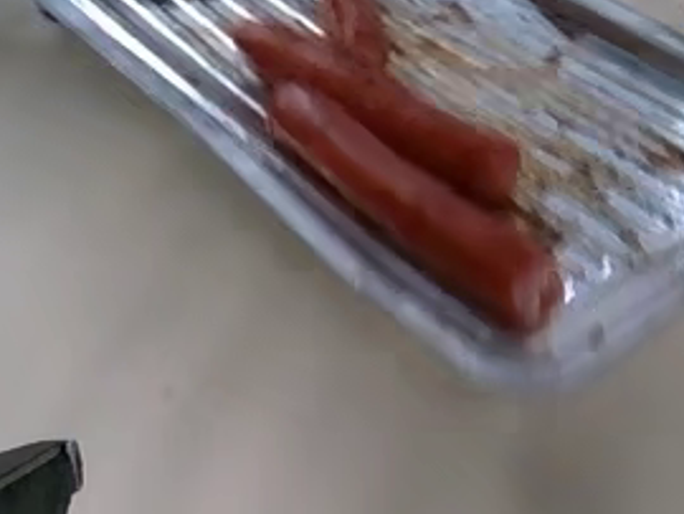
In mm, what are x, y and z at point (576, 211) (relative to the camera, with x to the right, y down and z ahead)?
(57, -11, 245)

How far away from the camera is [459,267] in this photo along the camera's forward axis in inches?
8.44

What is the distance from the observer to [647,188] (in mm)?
252

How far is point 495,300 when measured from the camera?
0.209m

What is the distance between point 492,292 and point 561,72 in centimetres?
10.9

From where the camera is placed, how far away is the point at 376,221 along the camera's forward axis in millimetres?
233

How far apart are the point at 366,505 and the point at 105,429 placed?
0.216ft

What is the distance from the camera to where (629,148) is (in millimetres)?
265

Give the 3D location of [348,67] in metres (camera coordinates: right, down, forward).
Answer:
(0.002, -0.049, 0.269)

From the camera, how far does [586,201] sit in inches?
9.74

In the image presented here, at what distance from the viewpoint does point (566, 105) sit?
281 mm

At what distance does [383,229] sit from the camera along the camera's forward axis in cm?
23.2

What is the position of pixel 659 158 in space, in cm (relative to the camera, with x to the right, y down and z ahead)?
(8.2, -2.5, 26.1)

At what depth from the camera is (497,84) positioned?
11.36 inches

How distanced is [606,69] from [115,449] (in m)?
0.176
